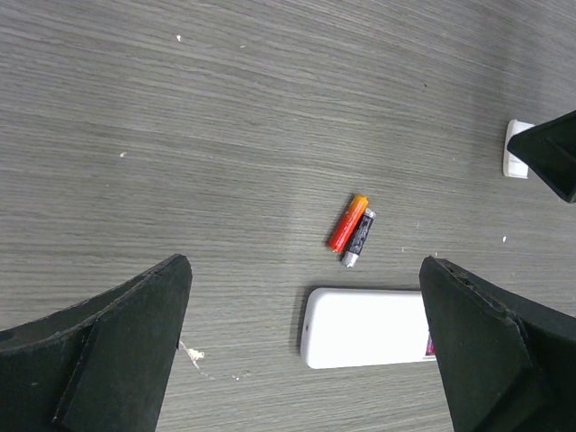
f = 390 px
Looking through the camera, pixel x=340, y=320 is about 26cm away.
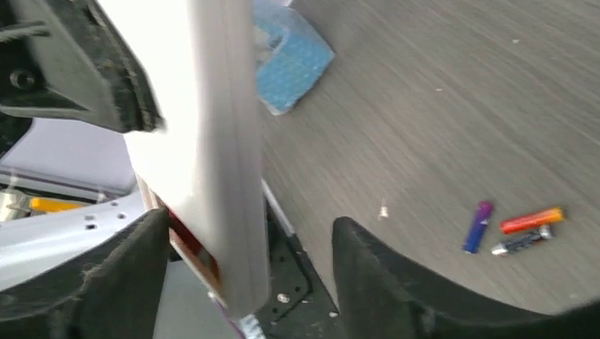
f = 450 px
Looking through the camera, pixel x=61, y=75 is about 12cm away.
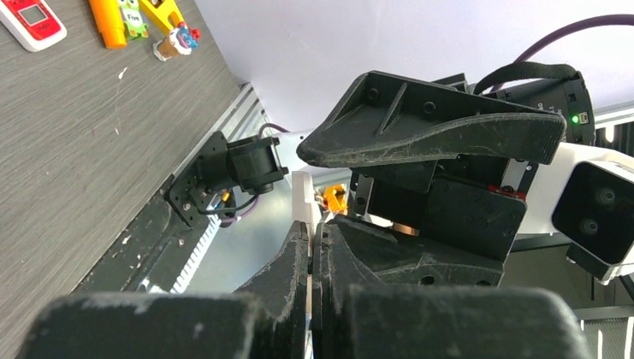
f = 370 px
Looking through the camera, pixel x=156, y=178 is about 53cm away.
